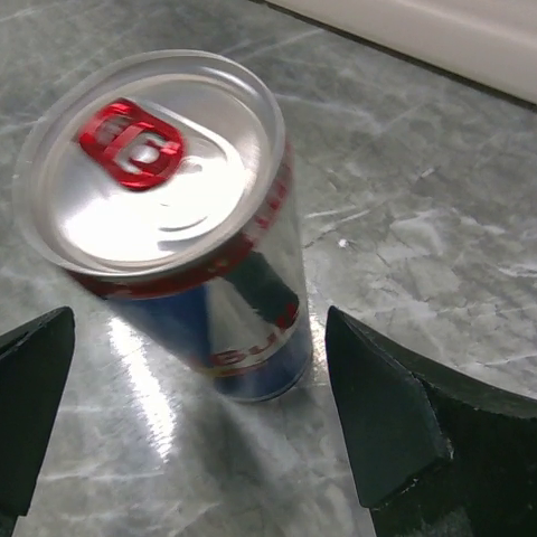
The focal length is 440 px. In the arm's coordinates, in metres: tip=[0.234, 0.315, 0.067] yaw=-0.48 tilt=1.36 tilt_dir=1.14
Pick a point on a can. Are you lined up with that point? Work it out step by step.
Can: at (152, 189)
Spot straight below the gripper: (195, 320)
Offset right in the picture ≈ 0.013 m (measured in the arm's xy plane; from this camera angle, the point appears left of the landing spot)
Offset up in the picture ≈ -0.004 m
Picture right, in the arm's axes = (cos(yaw), sin(yaw)) = (cos(-0.48), sin(-0.48)) = (0.887, -0.462)
Picture up, in the arm's axes = (-sin(yaw), cos(yaw)) = (0.462, 0.887)
Move = offset right * picture right + offset up * picture up = 0.013 * (0.887, -0.462) + (-0.004) * (0.462, 0.887) = (0.010, -0.010) m
New position = tip + move = (0.234, 0.315) + (0.010, -0.010) = (0.244, 0.305) m
Distance to move = sqrt(0.010^2 + (-0.010)^2) = 0.014 m
Lined up (within 0.02 m)? 0.014 < 0.02, so yes
